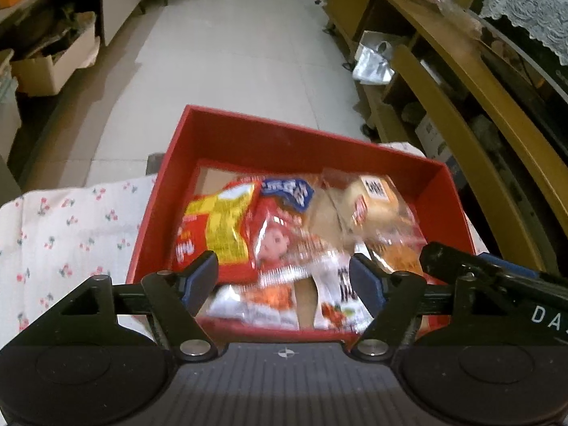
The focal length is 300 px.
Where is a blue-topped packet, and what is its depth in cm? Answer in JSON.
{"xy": [288, 191], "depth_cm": 27.0}
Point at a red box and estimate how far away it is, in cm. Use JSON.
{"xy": [270, 137], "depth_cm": 28.8}
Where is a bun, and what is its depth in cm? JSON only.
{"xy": [371, 201], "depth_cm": 26.9}
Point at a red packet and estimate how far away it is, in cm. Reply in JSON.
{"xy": [282, 239], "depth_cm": 23.0}
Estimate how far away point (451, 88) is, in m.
0.545
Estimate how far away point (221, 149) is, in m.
0.301
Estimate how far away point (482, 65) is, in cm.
53.8
